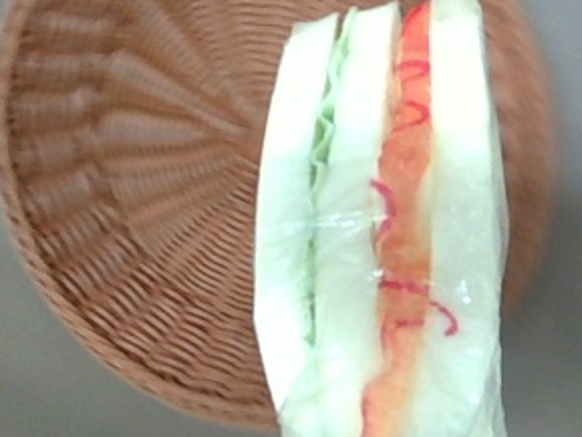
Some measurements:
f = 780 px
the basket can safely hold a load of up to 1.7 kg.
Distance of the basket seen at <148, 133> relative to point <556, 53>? 23.0 centimeters
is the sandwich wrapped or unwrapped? wrapped
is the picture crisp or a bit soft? it's a bit soft and blurry, with the pale areas looking washed out.
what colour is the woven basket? the basket is a reddish brown.
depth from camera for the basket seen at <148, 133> 45.9 centimeters
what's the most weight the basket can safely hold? up to 1.7 kg
